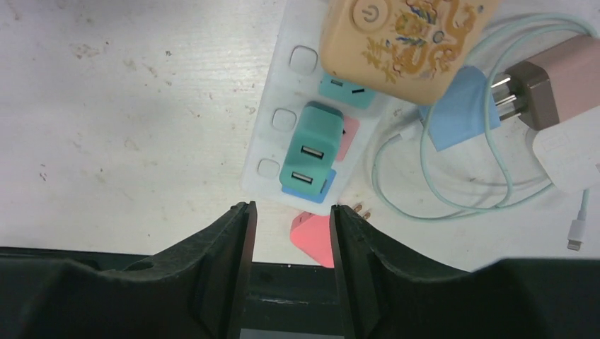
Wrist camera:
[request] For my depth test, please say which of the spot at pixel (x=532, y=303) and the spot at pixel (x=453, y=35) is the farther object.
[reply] the spot at pixel (x=453, y=35)
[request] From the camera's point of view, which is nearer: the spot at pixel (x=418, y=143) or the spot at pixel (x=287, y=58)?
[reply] Pretty sure it's the spot at pixel (x=287, y=58).
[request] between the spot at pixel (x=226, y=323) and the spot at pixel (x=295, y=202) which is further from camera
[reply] Looks like the spot at pixel (x=295, y=202).
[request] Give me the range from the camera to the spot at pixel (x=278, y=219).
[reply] Estimated at 29.9 cm.
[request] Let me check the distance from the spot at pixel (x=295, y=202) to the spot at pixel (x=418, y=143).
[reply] It comes to 10.6 cm.
